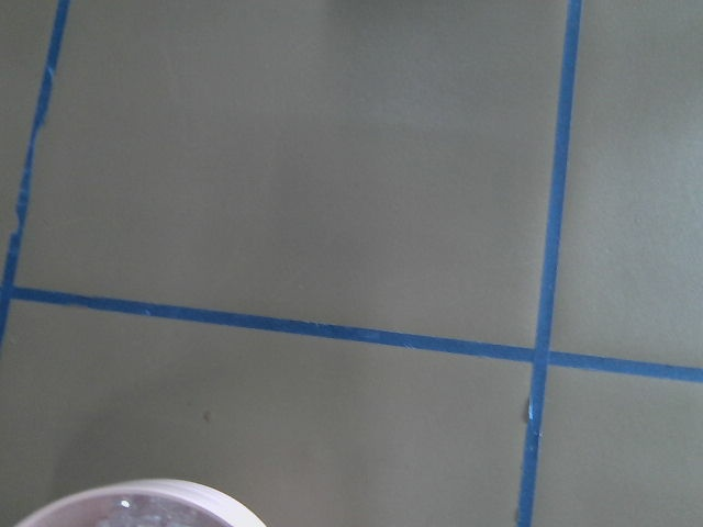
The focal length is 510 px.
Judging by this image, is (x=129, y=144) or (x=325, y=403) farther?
(x=129, y=144)

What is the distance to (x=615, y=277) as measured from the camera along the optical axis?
1.200 ft

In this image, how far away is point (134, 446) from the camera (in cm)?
37.2

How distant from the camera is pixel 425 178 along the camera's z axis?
14.93 inches

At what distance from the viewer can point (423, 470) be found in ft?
1.182

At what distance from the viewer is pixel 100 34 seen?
0.405m

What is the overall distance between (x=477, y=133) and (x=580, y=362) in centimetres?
18.3

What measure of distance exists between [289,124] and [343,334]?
6.48 inches

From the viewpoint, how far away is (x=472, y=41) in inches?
15.26

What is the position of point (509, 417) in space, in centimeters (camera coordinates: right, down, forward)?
(11.1, 11.1, 36.0)

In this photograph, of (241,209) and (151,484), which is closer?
(151,484)

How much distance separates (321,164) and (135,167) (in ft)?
0.472

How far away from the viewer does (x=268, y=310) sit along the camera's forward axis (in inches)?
14.82

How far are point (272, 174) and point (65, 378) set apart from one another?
21.8cm

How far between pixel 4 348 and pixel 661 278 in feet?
1.604

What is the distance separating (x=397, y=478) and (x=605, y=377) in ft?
0.540

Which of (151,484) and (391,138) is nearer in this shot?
(151,484)

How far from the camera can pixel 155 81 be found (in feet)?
1.306

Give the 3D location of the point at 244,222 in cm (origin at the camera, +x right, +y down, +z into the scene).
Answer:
(-8.2, -3.0, 38.3)

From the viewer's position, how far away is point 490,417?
0.361m

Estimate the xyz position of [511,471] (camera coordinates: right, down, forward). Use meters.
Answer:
(0.111, 0.148, 0.357)

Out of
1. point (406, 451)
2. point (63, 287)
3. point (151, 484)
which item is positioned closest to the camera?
point (151, 484)

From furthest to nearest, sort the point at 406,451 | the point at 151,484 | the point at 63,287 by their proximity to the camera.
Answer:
the point at 63,287, the point at 406,451, the point at 151,484
